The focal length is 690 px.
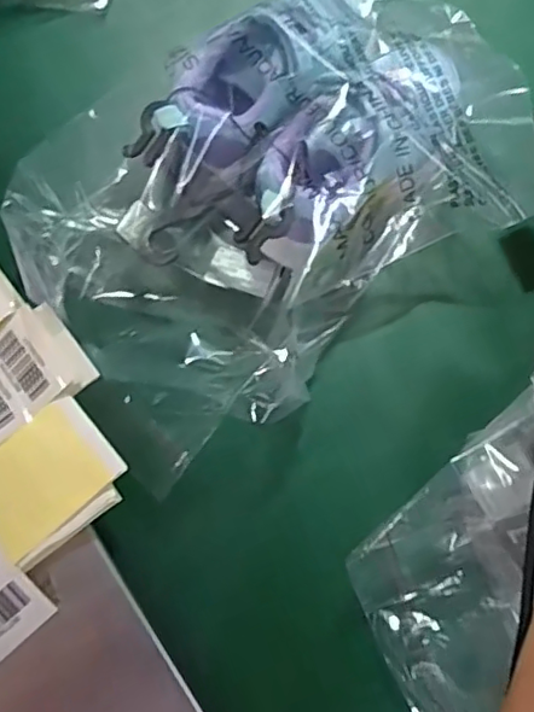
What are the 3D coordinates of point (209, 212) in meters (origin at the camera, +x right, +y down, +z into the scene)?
(-0.031, -0.076, 0.371)

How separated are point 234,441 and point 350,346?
0.088 meters

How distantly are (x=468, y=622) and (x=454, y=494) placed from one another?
72 mm

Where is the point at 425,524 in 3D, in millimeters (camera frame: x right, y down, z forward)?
(77, 82, 337)

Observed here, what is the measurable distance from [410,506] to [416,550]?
1.09 inches

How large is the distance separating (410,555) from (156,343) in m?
0.176

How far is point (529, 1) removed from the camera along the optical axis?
48.2cm

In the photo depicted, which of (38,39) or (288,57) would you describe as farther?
(38,39)

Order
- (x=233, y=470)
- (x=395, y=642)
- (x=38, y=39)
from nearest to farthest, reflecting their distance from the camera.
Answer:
(x=395, y=642)
(x=233, y=470)
(x=38, y=39)

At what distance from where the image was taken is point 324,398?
400 mm

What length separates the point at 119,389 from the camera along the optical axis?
370 millimetres

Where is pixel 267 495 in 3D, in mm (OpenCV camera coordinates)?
(0, 78, 385)

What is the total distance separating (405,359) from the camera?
0.409 meters

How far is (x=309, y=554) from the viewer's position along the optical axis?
1.219ft

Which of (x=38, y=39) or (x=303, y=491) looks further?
(x=38, y=39)

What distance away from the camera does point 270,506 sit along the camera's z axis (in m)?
0.383

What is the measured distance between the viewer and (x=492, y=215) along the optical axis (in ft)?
1.263

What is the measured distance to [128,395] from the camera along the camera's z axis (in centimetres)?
36.9

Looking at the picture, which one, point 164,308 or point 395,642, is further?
point 164,308

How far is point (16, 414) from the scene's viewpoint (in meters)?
0.347

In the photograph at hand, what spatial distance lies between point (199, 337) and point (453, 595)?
0.192 metres

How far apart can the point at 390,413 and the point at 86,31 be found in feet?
1.036

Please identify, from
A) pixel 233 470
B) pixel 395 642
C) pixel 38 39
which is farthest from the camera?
pixel 38 39
